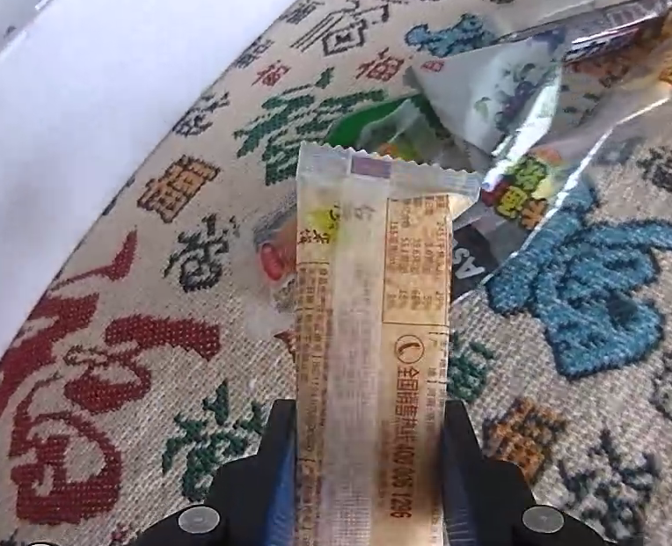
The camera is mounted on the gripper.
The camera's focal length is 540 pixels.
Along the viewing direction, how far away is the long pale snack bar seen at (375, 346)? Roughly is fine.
11 cm.
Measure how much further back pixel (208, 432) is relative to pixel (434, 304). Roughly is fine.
7 cm.
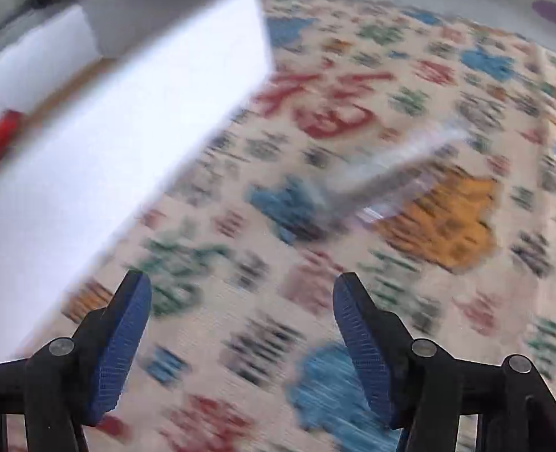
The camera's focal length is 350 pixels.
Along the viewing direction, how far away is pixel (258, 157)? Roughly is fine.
26 cm.
